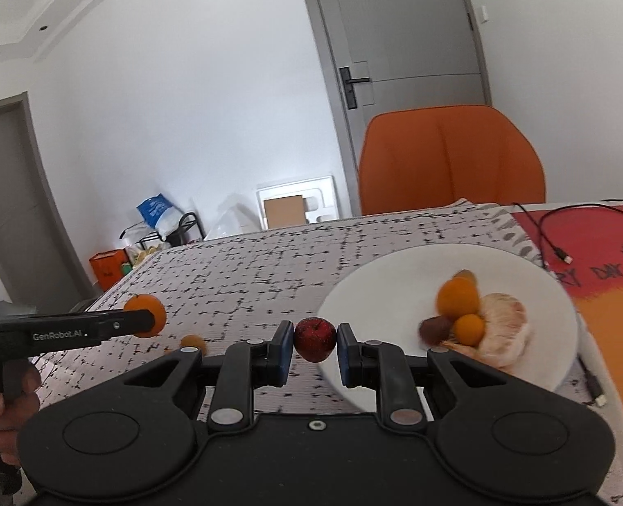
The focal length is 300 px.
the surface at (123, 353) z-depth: 0.30 meters
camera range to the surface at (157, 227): 1.78 meters
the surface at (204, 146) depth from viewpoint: 1.73 meters
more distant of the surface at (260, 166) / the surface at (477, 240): the surface at (260, 166)
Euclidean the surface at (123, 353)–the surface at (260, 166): 1.57 meters
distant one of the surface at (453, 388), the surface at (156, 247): the surface at (156, 247)
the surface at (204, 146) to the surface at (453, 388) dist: 1.94 meters
